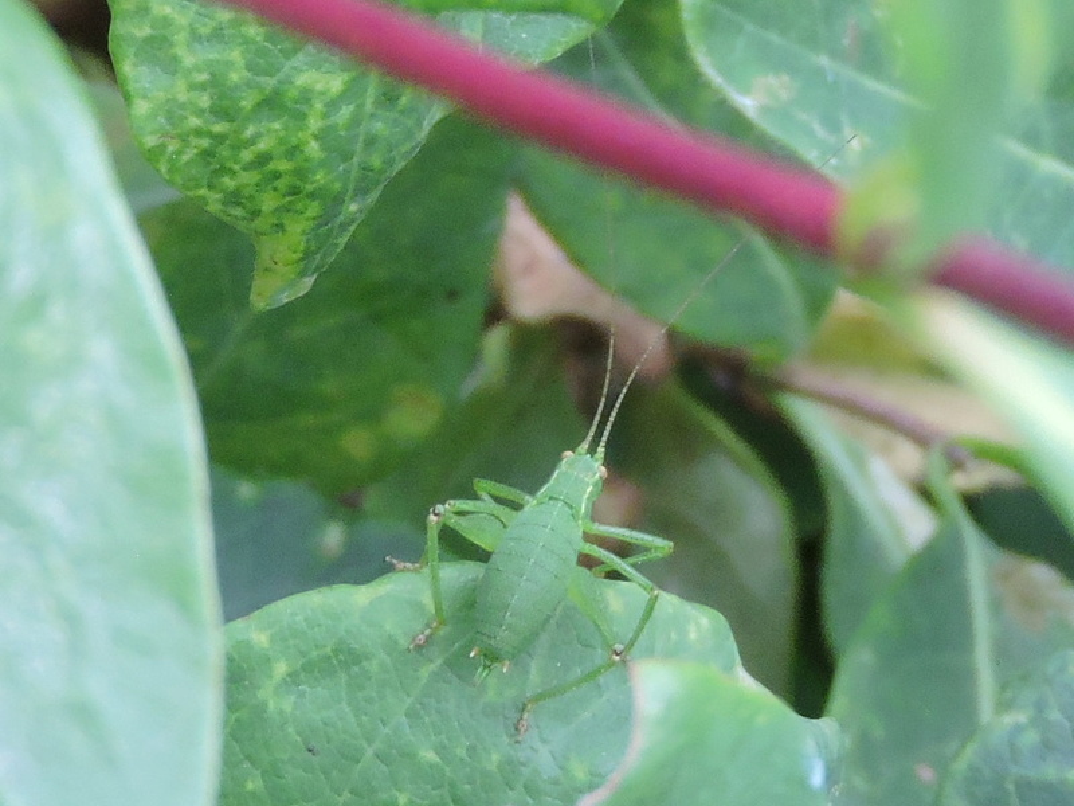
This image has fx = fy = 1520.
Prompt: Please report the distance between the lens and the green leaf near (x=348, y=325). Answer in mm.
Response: Approx. 88 millimetres

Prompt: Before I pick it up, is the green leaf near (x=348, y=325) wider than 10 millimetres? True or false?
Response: True

